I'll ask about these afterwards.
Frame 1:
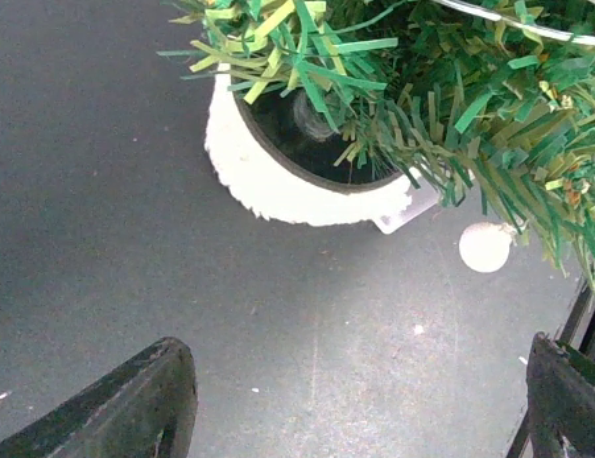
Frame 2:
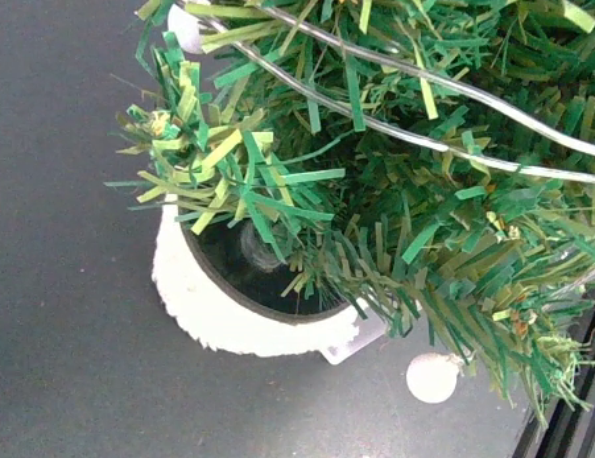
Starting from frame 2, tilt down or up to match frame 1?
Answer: down
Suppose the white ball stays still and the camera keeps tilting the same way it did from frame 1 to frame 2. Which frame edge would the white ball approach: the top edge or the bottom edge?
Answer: the bottom edge
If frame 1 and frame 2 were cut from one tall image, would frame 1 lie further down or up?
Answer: down
